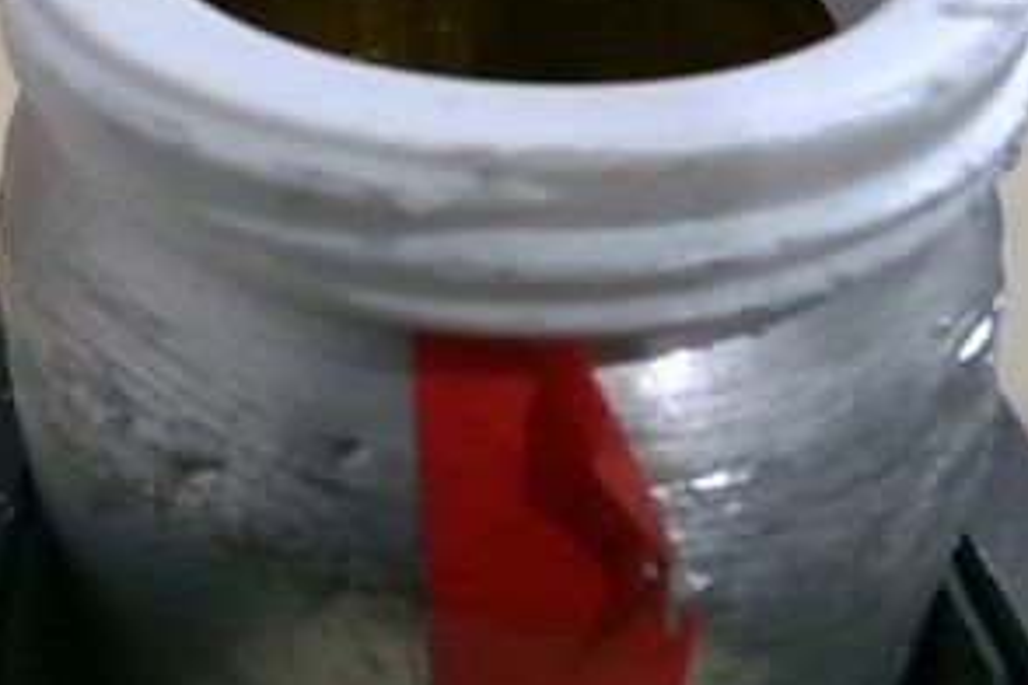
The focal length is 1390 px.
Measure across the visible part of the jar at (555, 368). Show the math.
True size ≈ 4.3 cm
Endpoints: (12, 368), (991, 368)
Apparent size = 991 - 12 = 979 px
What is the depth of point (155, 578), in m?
0.06
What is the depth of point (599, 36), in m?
0.07
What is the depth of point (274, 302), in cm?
5.3
